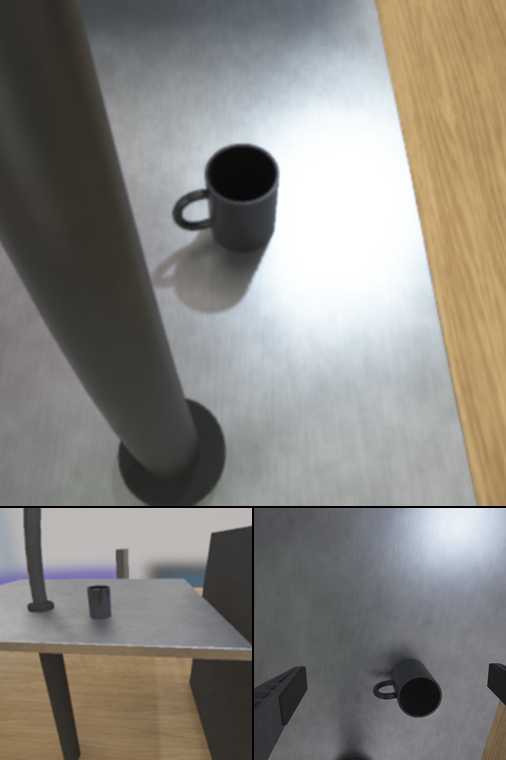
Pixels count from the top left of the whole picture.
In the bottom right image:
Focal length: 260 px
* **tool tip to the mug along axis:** 0.312 m
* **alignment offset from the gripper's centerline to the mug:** 0.063 m right; 0.165 m down
